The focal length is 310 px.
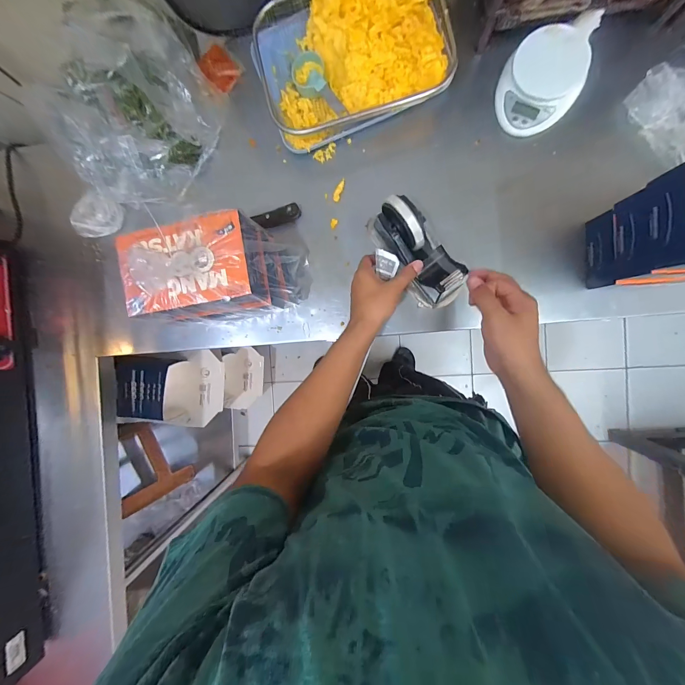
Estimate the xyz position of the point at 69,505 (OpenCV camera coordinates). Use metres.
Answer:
(-0.649, 0.388, 0.738)

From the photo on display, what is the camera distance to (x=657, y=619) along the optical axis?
17.9 cm

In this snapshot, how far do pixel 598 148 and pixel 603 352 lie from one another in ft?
3.783

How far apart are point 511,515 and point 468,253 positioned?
405 millimetres

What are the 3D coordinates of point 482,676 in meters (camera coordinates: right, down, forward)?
(0.067, 0.159, 0.148)

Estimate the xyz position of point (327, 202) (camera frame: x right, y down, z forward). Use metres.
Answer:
(-0.026, -0.249, 0.554)

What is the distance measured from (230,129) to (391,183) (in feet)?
0.994

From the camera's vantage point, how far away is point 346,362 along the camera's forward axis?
0.397 meters

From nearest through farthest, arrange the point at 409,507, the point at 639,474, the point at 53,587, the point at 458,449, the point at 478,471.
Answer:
the point at 409,507, the point at 478,471, the point at 458,449, the point at 53,587, the point at 639,474

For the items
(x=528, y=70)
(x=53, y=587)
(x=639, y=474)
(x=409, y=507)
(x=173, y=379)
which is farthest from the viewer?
(x=639, y=474)

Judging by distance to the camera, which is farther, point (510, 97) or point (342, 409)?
point (510, 97)

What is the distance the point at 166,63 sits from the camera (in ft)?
1.674

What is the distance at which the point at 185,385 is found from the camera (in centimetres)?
107.8

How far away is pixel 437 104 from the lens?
20.93 inches

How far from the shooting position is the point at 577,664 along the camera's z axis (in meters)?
0.152

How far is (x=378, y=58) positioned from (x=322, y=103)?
11.1 cm

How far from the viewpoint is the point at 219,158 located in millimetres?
563

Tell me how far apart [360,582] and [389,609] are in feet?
0.067

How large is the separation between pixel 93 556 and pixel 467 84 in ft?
4.452

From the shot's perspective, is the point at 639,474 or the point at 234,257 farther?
the point at 639,474

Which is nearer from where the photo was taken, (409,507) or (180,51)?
(409,507)

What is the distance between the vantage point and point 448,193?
1.688 feet

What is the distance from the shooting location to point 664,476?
126.4 cm
